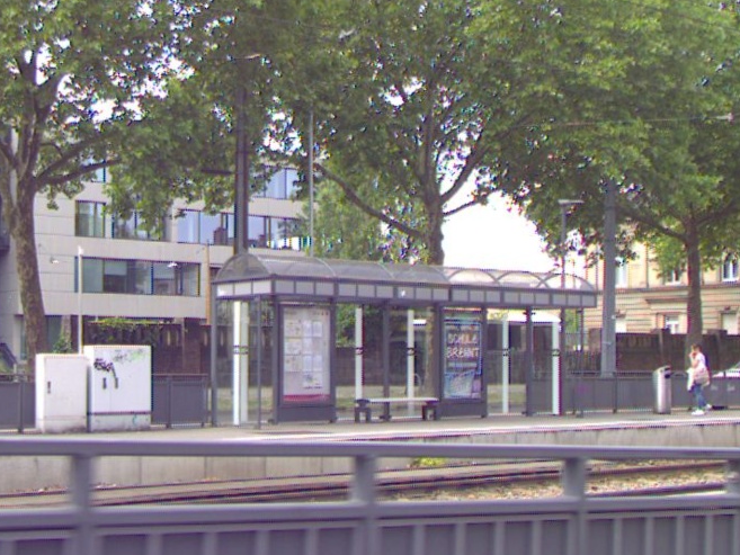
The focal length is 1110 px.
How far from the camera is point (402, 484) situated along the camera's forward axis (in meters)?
14.0

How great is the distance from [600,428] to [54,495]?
11.3 m

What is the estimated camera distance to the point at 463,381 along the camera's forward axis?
24.1 metres

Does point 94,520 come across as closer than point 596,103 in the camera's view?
Yes

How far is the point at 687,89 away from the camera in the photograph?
1332 inches

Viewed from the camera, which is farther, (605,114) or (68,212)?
(68,212)

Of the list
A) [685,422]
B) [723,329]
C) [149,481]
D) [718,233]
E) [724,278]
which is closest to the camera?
[149,481]

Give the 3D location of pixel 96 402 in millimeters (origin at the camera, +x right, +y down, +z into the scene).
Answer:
(-4555, 1991, 17962)

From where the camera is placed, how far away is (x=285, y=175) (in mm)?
32999

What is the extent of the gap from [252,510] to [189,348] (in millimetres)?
29580

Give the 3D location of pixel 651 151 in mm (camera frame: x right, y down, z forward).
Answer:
(7407, -3239, 32245)

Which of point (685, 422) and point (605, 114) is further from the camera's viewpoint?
point (605, 114)

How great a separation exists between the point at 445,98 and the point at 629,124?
10186 mm

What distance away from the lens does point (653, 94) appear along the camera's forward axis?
32.5 m

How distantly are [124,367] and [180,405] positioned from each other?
5.23 feet

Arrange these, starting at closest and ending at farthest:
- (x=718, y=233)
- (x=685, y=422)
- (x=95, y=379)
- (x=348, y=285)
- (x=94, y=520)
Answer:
1. (x=94, y=520)
2. (x=95, y=379)
3. (x=348, y=285)
4. (x=685, y=422)
5. (x=718, y=233)

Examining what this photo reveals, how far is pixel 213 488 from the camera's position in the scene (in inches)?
510

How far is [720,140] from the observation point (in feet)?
140

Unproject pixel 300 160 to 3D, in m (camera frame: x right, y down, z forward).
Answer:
(-2.14, -3.29, 32.97)

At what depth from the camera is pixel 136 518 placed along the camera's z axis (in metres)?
11.0

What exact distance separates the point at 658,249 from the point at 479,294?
39405 millimetres

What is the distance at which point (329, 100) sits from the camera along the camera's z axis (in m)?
32.7

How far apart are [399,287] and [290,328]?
7.17 feet
